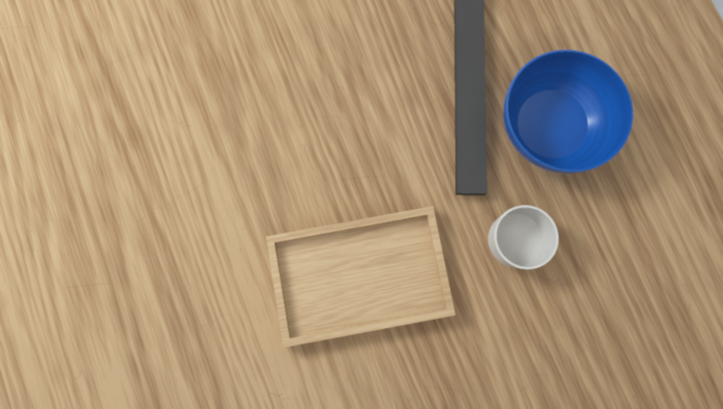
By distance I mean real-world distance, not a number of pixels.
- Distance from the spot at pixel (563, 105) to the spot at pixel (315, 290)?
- 26.2 cm.
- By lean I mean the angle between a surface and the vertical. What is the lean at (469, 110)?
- 90°.
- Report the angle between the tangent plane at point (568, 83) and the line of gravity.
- 43°.
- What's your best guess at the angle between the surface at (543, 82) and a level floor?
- 46°.
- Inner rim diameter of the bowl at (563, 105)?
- 9.6 cm.
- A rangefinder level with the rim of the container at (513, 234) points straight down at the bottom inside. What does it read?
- 2.5 cm.
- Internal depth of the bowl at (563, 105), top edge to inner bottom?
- 3.7 cm.
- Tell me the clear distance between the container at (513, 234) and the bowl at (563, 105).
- 3.1 cm.
